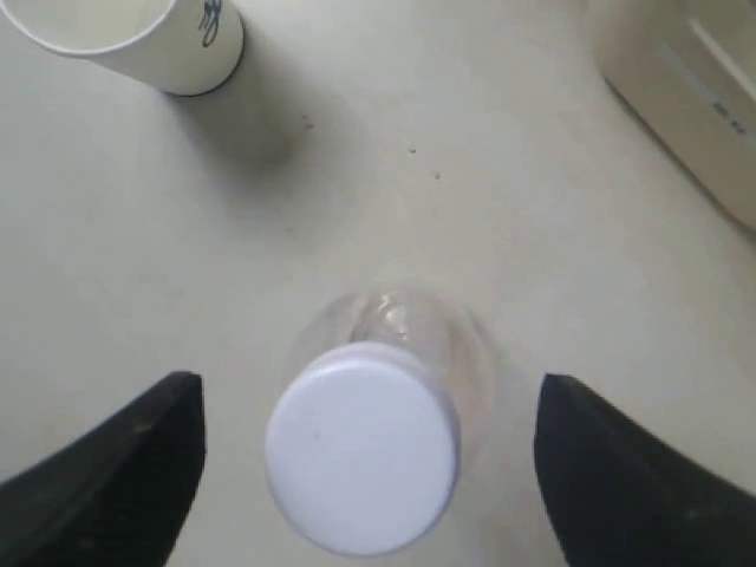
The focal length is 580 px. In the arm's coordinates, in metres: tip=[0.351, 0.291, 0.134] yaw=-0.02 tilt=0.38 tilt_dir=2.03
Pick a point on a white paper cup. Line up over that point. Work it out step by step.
White paper cup: pixel (180, 46)
Going straight down, the gripper lands at: (373, 413)
Offset right in the image ≈ -0.092 m
Offset up in the image ≈ 0.108 m
Image right, in the arm's axes = (cos(yaw), sin(yaw)) = (cos(-0.02), sin(-0.02)) = (1.000, -0.020)
Image up, in the arm's axes = (-sin(yaw), cos(yaw)) = (0.020, 1.000)
Move = offset right × image right + offset up × image up = -0.092 × (1.000, -0.020) + 0.108 × (0.020, 1.000) = (-0.090, 0.110) m
Target = tip + move = (0.351, 0.291) + (-0.090, 0.110) = (0.261, 0.401) m
Distance to move = √((-0.090)² + 0.110²) = 0.142 m
Already lined up (within 0.02 m)? 0.142 ≥ 0.02, so no
